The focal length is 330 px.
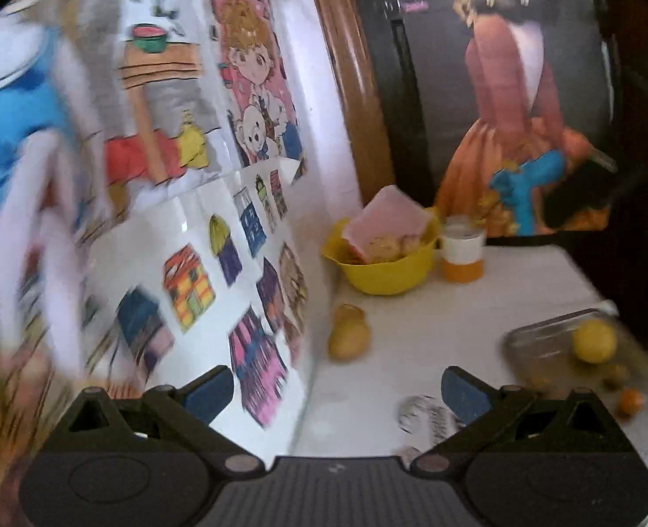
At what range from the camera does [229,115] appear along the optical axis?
0.989ft

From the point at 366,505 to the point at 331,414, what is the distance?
35.7cm

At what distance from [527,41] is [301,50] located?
0.591m

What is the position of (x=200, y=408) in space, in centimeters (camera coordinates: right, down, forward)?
(-4.6, 5.2, 10.4)

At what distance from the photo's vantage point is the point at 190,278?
21.1 cm

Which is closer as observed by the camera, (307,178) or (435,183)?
(307,178)

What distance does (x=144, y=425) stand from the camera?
7.8 cm

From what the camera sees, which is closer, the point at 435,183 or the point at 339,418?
the point at 339,418

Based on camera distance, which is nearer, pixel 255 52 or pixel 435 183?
pixel 255 52

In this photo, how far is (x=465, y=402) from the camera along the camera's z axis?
10.5 cm

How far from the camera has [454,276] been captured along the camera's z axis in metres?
0.548

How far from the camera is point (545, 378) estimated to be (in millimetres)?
301

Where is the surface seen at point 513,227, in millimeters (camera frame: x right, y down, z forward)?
(545, -115, 826)

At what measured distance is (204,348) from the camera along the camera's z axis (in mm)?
218

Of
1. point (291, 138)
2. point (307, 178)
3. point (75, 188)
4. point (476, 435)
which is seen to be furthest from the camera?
point (307, 178)

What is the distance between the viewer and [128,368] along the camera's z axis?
0.153m

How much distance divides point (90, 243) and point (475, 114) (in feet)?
2.798

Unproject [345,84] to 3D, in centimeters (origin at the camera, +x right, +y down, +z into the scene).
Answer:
(3.7, -34.2, 55.2)

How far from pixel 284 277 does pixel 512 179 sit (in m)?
0.727

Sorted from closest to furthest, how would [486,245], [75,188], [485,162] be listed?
[75,188] → [485,162] → [486,245]

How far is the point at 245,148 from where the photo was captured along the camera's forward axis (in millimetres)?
332

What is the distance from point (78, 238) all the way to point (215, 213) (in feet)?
0.414

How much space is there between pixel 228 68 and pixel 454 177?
2.225 feet
